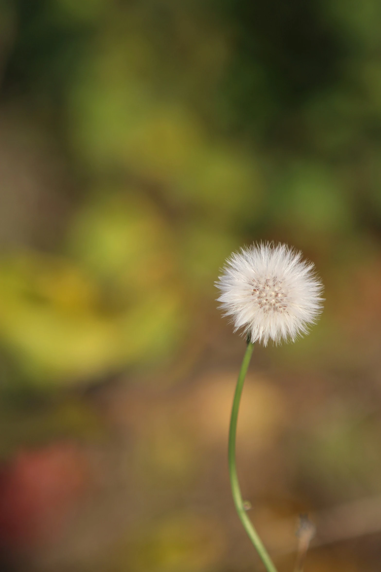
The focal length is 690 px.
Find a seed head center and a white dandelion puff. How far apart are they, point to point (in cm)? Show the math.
Seed head center: at (270, 294), depth ≈ 17.4 cm
White dandelion puff: at (270, 293), depth ≈ 17.4 cm
Gap in the image plane ≈ 0.1 cm
Depth gap = 17.4 − 17.4 = 0.0 cm
Straight-line distance = √(gap in the image plane² + depth gap²) = √(0.1² + 0.0²) = 0.1 cm
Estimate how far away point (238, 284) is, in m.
0.17
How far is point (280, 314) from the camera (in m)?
0.17
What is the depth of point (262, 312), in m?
0.17
